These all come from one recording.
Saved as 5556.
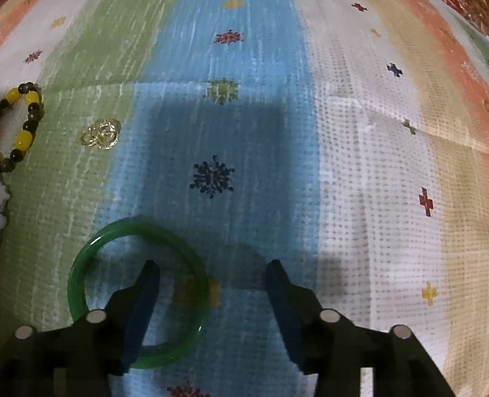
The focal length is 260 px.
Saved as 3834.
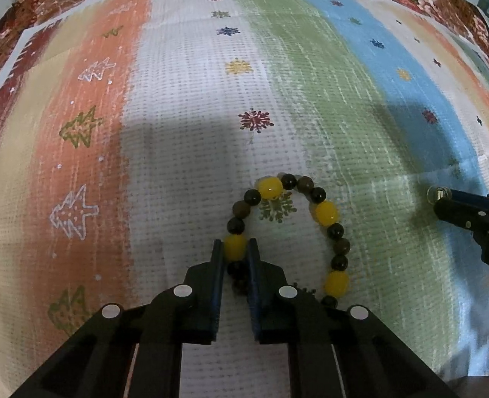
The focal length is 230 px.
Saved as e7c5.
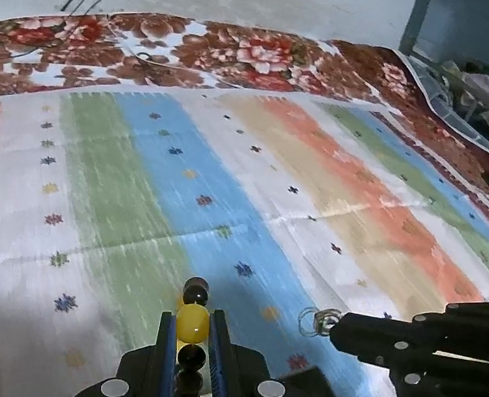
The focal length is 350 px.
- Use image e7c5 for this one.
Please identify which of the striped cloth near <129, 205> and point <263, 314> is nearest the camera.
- point <263, 314>
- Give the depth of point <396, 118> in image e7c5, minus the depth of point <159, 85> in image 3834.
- 89.4 cm
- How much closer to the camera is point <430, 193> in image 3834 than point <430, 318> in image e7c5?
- 2.4 cm
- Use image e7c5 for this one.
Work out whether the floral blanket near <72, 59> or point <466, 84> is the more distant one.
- point <466, 84>
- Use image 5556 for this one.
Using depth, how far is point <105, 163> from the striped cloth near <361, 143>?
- 15.6 cm
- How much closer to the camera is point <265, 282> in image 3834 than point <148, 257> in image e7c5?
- 26.8 cm
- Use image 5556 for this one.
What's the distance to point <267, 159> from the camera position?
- 14.1 cm
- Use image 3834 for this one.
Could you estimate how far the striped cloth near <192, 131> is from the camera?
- 14.5 cm
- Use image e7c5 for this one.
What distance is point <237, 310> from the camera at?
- 33.1 cm
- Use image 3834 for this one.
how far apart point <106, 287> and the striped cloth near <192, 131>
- 11.1 cm
